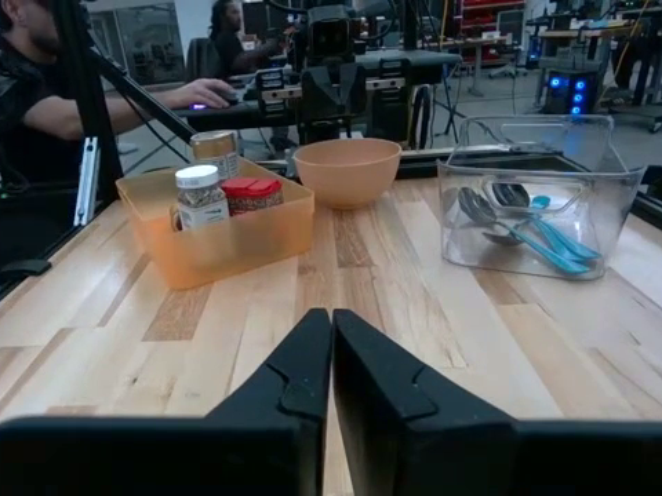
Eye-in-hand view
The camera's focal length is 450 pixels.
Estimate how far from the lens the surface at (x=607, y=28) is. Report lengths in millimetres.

4120 millimetres

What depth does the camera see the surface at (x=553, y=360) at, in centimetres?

34.6 centimetres

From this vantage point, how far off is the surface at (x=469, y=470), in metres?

0.043 metres

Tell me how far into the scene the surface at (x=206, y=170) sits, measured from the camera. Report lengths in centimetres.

45.8 centimetres

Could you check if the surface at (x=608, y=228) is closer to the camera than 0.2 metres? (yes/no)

No

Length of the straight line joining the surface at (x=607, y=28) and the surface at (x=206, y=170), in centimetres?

480.1 centimetres

